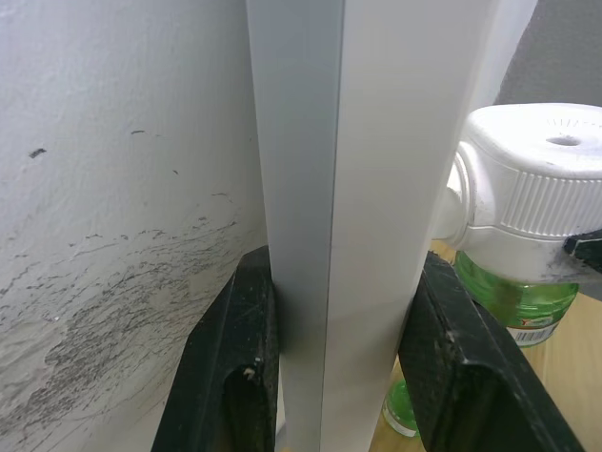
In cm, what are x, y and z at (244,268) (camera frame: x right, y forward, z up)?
(-1.2, 7.8, -0.9)

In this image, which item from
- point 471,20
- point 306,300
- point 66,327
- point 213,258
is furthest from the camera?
point 213,258

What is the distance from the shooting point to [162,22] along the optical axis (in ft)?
0.23

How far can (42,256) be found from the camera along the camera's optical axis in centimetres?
7.6

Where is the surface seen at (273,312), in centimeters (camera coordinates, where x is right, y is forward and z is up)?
(-0.5, 7.2, -1.6)

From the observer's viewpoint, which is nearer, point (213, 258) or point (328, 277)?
point (328, 277)

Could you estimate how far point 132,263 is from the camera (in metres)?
0.10

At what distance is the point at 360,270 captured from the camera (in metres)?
0.06

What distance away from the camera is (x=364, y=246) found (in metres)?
0.06

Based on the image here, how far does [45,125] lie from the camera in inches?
2.56

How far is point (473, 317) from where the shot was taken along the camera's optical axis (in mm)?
64

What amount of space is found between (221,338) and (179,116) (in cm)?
4.9

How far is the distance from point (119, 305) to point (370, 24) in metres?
0.09

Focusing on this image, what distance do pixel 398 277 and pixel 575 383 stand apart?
0.45 m

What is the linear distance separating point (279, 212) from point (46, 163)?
44 millimetres

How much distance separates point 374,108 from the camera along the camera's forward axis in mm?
50

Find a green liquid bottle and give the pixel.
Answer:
[515, 297]

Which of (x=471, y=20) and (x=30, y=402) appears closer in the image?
(x=471, y=20)
